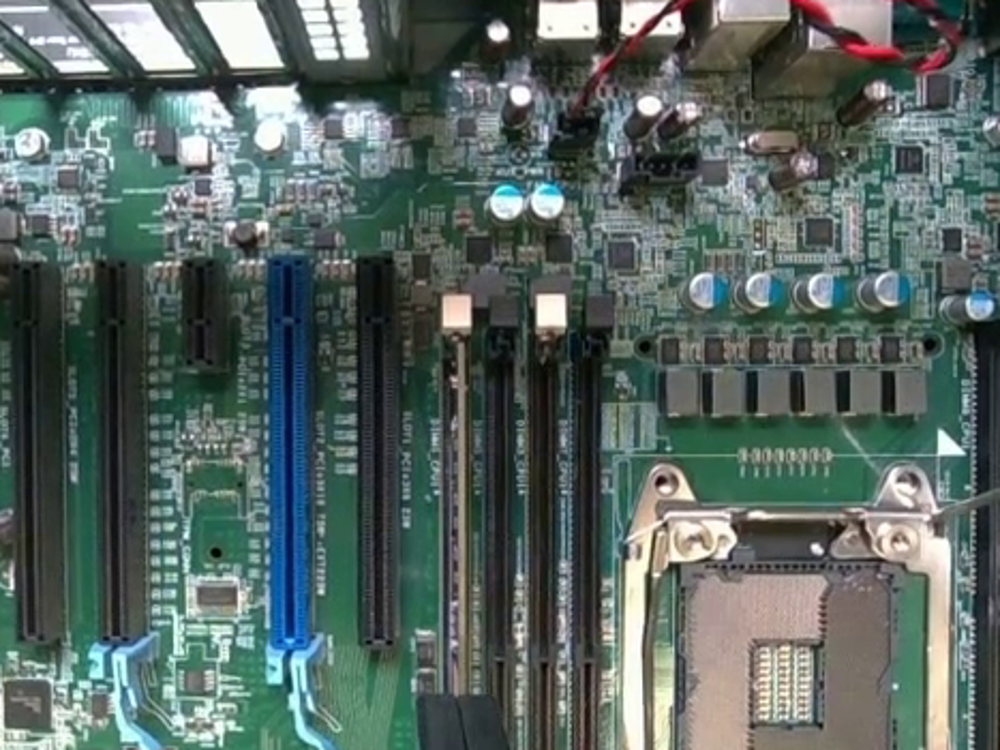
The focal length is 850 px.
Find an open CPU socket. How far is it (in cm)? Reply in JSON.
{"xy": [780, 665], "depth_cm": 19.8}
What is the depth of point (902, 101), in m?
0.196
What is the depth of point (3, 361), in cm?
20.5
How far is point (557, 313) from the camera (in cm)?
18.1
